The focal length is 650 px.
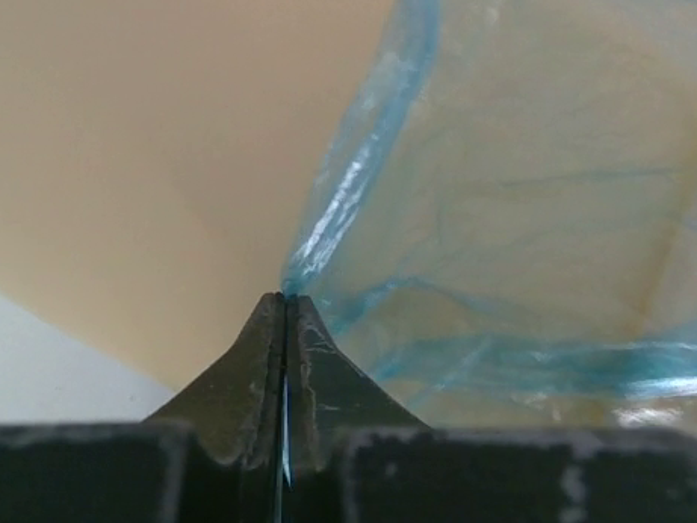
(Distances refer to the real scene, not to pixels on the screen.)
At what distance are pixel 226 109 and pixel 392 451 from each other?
139 millimetres

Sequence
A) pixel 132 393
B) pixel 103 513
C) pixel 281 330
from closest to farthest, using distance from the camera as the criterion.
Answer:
pixel 103 513 < pixel 281 330 < pixel 132 393

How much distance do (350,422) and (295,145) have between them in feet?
0.314

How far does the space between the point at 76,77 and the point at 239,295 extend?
0.072 meters

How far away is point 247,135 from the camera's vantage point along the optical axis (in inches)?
6.29

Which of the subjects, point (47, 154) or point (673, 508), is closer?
point (673, 508)

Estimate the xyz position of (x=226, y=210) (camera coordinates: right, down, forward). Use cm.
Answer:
(-3.1, -1.3, 16.3)

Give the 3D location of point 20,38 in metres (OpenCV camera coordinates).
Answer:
(-0.091, -0.062, 0.169)

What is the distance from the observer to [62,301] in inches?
7.36

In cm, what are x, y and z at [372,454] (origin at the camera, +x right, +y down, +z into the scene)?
(0.1, 1.0, 3.3)

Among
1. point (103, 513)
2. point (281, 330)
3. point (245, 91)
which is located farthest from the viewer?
point (245, 91)

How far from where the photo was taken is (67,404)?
369 millimetres

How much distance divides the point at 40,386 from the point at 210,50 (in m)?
0.252

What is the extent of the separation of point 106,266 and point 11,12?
7.7cm

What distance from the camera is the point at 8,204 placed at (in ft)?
0.585

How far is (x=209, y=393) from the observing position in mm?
87

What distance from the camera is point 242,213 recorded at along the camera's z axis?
0.163 meters

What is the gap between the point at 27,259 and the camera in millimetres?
185

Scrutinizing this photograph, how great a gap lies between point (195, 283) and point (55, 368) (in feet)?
0.726

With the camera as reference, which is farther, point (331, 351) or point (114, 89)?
point (114, 89)

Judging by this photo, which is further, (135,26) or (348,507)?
(135,26)

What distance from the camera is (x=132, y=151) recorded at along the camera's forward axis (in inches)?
6.40

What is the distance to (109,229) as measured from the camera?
17.0cm
